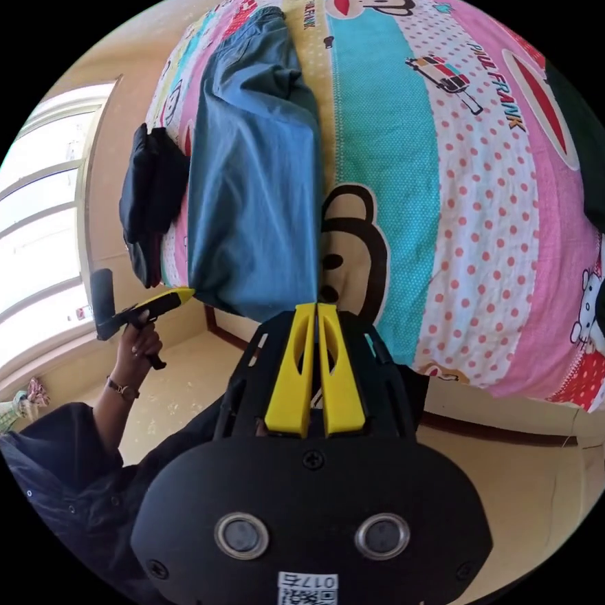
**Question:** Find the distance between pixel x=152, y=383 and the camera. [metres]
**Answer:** Roughly 1.050m

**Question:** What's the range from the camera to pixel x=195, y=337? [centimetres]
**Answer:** Roughly 162.6cm

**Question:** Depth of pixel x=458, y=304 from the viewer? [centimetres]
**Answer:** Roughly 13.9cm

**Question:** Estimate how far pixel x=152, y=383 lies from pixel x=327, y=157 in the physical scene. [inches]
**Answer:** Roughly 62.4in

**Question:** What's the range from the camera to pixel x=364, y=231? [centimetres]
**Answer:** Roughly 17.9cm

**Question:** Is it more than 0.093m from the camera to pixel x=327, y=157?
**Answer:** Yep

